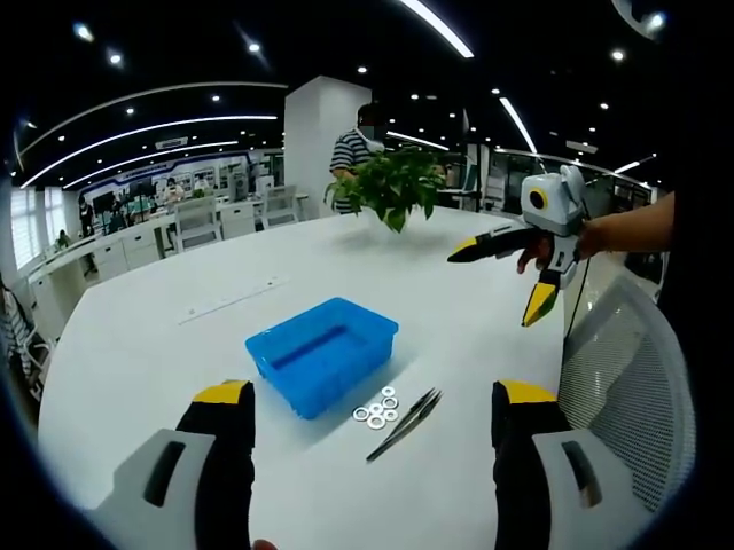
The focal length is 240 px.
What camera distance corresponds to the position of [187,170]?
398.5cm

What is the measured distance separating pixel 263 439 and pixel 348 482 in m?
0.100

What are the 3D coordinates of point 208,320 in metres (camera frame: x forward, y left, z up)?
(0.386, 0.317, -0.084)

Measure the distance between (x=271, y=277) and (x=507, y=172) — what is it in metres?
6.086

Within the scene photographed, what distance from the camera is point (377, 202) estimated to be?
0.715 meters

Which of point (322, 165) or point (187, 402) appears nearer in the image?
point (187, 402)

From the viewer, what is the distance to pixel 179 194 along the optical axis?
136.35 inches

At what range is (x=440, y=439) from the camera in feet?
0.666

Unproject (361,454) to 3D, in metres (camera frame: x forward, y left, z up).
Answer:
(0.191, 0.010, -0.174)

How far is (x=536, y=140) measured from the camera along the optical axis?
396.9 cm

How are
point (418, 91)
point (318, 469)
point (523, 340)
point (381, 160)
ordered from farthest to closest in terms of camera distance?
1. point (418, 91)
2. point (381, 160)
3. point (523, 340)
4. point (318, 469)

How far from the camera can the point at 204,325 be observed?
14.54 inches

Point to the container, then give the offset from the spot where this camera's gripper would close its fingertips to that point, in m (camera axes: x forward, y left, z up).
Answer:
(321, 352), offset (0.216, 0.076, -0.050)

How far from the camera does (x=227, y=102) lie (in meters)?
2.929

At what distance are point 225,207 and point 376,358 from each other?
8.504 feet

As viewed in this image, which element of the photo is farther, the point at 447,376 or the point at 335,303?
the point at 335,303

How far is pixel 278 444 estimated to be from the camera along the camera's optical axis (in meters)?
0.192

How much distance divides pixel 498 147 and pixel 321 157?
423.3 cm
